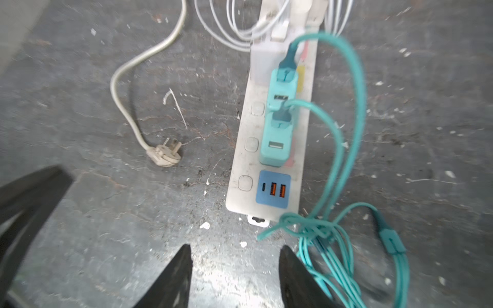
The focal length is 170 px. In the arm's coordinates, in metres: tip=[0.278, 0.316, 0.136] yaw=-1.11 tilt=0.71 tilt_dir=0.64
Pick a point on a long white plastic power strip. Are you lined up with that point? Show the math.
Long white plastic power strip: pixel (247, 168)
Spot straight below the gripper: (249, 222)
Gap right in the picture ≈ 0.002 m
Gap up in the picture ≈ 0.057 m
Picture right, in the arm's axes = (cos(yaw), sin(yaw)) = (cos(-1.11), sin(-1.11)) = (0.445, -0.896)
Picture up, in the arm's axes = (-sin(yaw), cos(yaw)) = (0.896, 0.445)
Move = gap right * picture right + gap up * picture up = 0.002 * (0.445, -0.896) + 0.057 * (0.896, 0.445) = (0.052, 0.024) m
Goal = tip + move = (0.278, 0.316) + (0.052, 0.024) = (0.330, 0.340) m
Length of the move = sqrt(0.052^2 + 0.024^2) = 0.057 m
Lined up (within 0.02 m)? 0.057 >= 0.02, so no
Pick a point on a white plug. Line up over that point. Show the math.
White plug: pixel (163, 154)
Spot straight below the gripper: (249, 222)
Gap right in the picture ≈ -0.104 m
Gap up in the picture ≈ 0.077 m
Picture right, in the arm's axes = (cos(yaw), sin(yaw)) = (cos(-1.11), sin(-1.11)) = (0.445, -0.896)
Picture up, in the arm's axes = (-sin(yaw), cos(yaw)) = (0.896, 0.445)
Move = gap right * picture right + gap up * picture up = -0.104 * (0.445, -0.896) + 0.077 * (0.896, 0.445) = (0.023, 0.127) m
Goal = tip + move = (0.278, 0.316) + (0.023, 0.127) = (0.301, 0.443) m
Length of the move = sqrt(0.023^2 + 0.127^2) = 0.129 m
Already lined up (within 0.02 m)? 0.129 >= 0.02, so no
